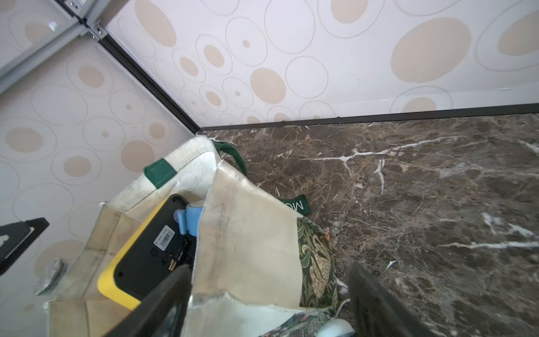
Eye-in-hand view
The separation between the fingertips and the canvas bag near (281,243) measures 15 centimeters.
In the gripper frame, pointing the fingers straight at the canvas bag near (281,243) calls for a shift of 2 centimeters to the right and 10 centimeters down.
